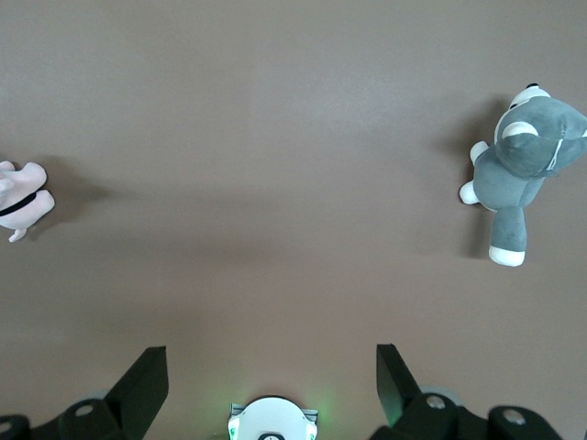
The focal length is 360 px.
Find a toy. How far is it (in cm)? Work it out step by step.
Location: (25, 203)
Opposite edges: (27, 163), (27, 227)
Span in pixels = 227 - 163 = 64 px
Real span ≈ 11.2 cm
Distance from the camera = focal length · real span / span in pixels = 360 · 11.2 / 64 = 63.0 cm
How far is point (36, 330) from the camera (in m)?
0.712
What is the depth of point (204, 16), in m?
0.583
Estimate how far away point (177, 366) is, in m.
0.729
